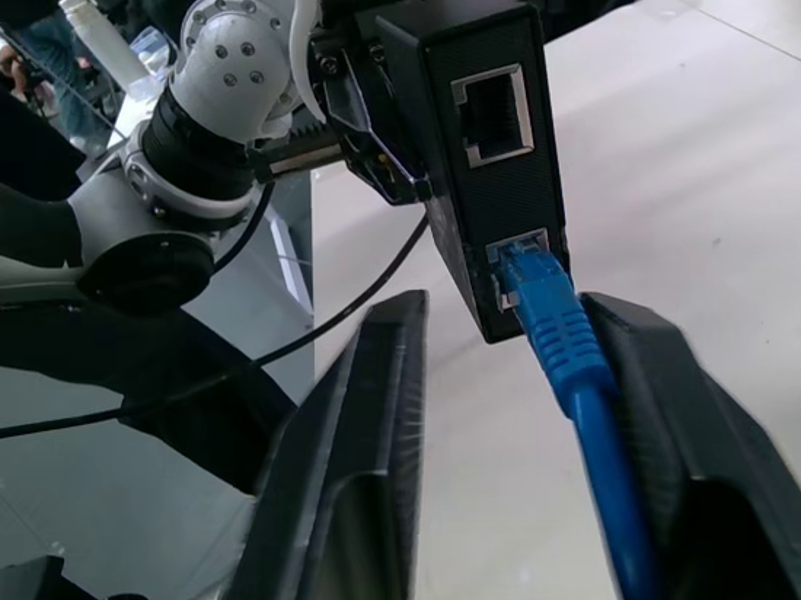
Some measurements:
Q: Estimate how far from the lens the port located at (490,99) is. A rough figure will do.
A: Around 0.10 m.
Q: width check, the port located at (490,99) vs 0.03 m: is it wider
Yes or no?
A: No.
